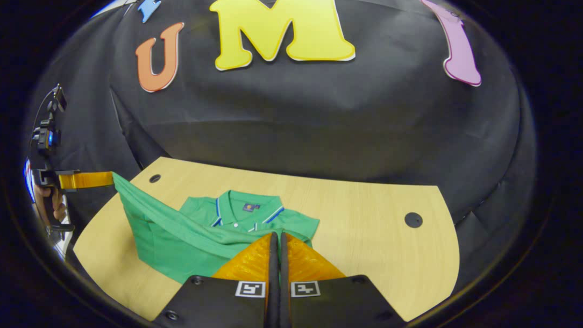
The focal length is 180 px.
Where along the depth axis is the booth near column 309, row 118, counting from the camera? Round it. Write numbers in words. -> thirty-nine centimetres
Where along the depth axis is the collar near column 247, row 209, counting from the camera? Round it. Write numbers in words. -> forty centimetres
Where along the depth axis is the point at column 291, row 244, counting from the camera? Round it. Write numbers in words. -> twelve centimetres
